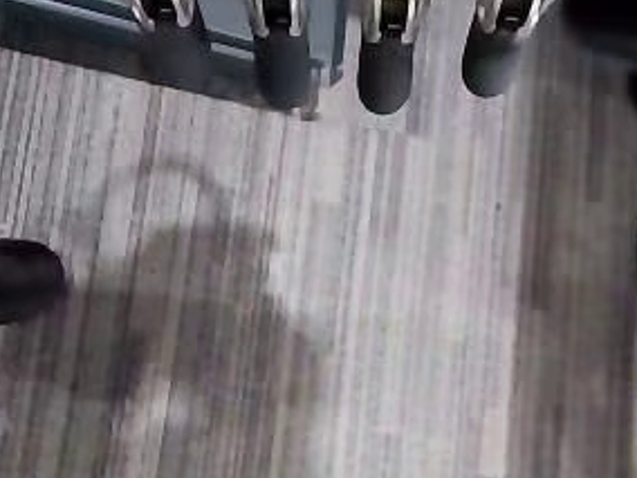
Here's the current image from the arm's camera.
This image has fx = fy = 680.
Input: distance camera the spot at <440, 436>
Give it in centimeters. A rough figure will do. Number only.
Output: 72
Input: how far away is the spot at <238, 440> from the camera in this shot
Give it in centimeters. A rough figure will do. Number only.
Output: 65
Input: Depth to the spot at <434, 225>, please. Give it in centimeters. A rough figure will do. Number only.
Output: 75
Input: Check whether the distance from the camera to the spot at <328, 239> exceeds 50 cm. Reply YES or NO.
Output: YES.
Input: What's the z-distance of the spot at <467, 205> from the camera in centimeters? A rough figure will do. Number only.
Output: 77
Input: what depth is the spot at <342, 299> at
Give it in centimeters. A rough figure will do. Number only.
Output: 70
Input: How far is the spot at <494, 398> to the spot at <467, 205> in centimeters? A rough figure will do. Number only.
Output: 22
